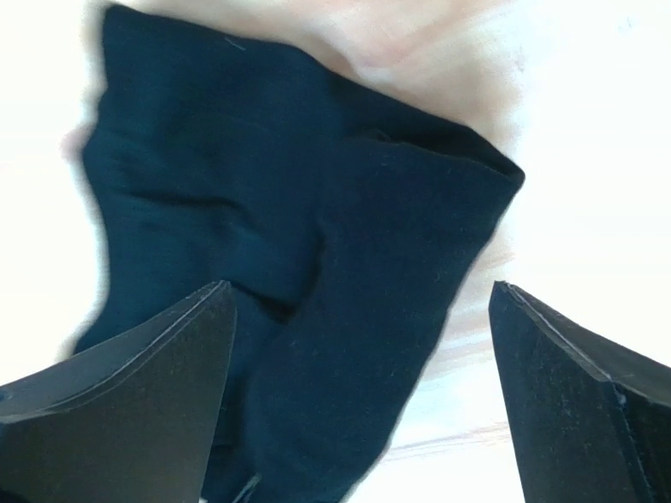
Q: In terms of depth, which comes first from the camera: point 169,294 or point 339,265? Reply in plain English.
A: Point 339,265, I think.
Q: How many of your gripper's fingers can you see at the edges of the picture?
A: Two
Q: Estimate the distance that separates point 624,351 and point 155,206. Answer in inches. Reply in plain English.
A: Around 8.8in, point to point.
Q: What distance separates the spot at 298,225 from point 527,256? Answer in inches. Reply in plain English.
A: approx 4.0in
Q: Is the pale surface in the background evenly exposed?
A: No, parts of it are so bright that they are washed out to white.
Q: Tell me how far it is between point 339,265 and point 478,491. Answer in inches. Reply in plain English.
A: ~5.8in
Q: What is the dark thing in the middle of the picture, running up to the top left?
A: A piece of dark, folded fabric
